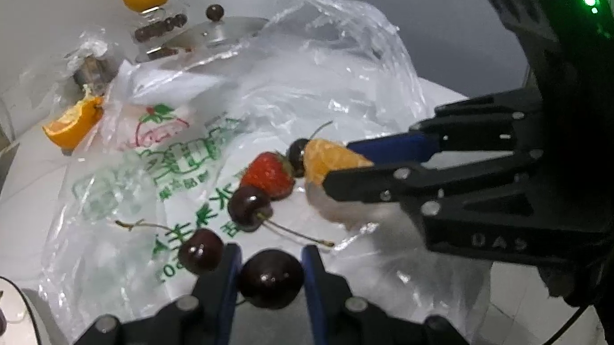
Prompt: Judging sizes from this photo as if everything were the same distance away, would you underestimate or overestimate the size of the dark cherry at (270, 278) relative to the strawberry at (267, 174)?
Response: Overestimate

Prompt: If the dark cherry at (270, 278) and the strawberry at (267, 174) swapped places, would the dark cherry at (270, 278) end up closer to the camera than it is now?
Response: No

